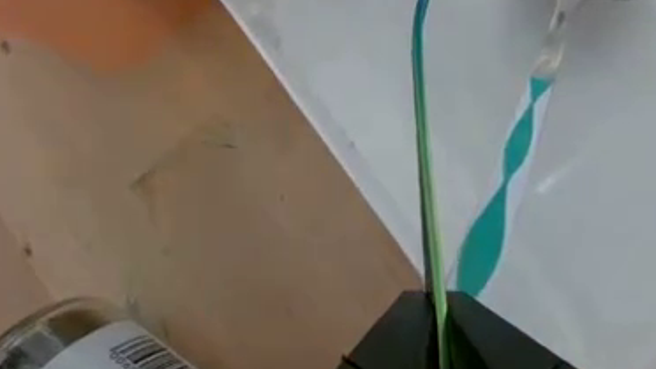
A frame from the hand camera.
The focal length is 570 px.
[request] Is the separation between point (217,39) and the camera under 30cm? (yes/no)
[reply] Yes
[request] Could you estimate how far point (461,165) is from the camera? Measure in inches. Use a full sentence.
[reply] From the lens, point (461,165) is about 7.2in away.
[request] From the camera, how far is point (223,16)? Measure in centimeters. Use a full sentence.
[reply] The camera sees point (223,16) at a depth of 21.9cm.
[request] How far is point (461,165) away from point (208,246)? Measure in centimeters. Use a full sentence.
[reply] In the real scene, point (461,165) and point (208,246) are separated by 9.0cm, point to point.
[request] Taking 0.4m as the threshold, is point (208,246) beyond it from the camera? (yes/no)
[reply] No
